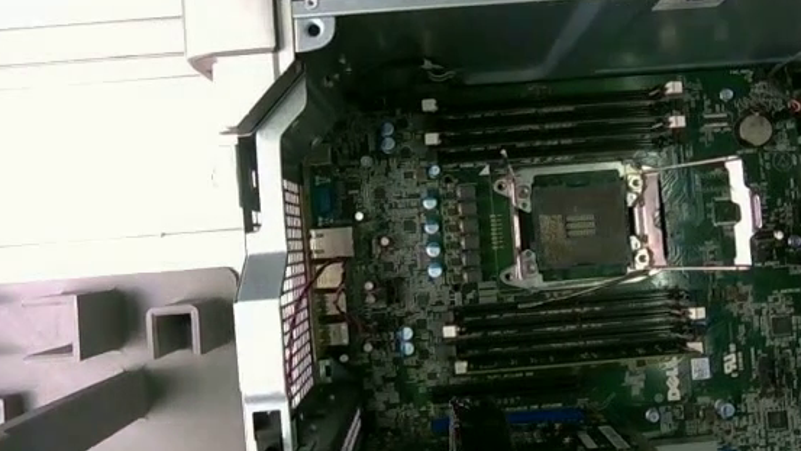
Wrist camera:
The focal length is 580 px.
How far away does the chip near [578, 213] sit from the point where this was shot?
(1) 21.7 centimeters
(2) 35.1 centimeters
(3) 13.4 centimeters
(2)
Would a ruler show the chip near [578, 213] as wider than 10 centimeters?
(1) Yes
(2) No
(2)
